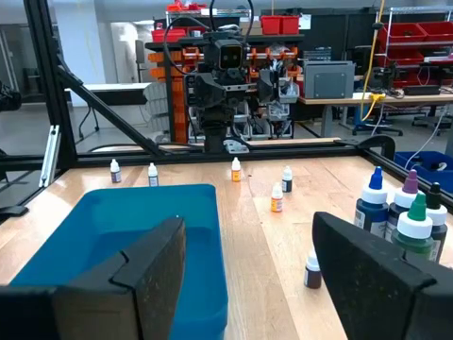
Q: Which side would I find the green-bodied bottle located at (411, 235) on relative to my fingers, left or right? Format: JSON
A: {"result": "right"}
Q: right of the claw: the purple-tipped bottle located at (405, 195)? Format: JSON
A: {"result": true}
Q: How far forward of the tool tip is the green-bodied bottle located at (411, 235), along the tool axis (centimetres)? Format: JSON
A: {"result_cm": 14.9}
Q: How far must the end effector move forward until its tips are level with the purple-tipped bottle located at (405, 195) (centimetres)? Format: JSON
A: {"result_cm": 19.8}
